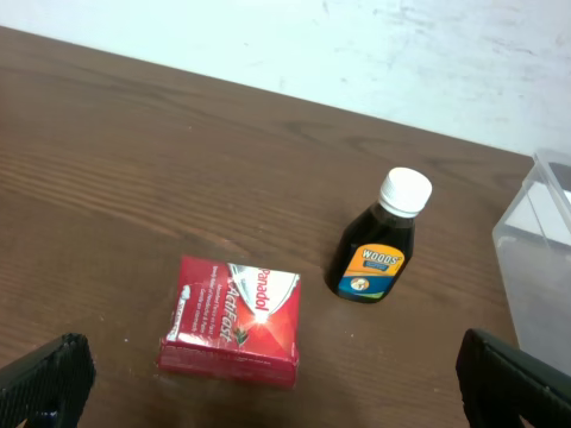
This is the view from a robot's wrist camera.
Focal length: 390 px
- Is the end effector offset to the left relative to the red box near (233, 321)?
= No.
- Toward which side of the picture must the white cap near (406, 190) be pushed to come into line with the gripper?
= left
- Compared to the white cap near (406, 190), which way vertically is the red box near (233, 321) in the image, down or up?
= down
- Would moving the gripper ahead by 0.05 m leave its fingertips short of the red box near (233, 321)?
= Yes.
